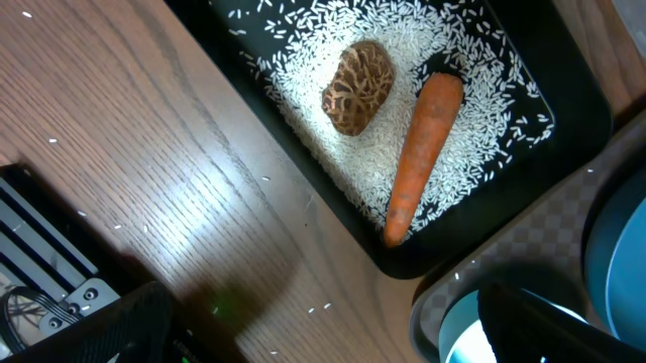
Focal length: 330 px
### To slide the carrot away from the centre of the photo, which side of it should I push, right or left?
left

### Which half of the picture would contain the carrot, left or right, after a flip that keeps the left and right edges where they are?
right

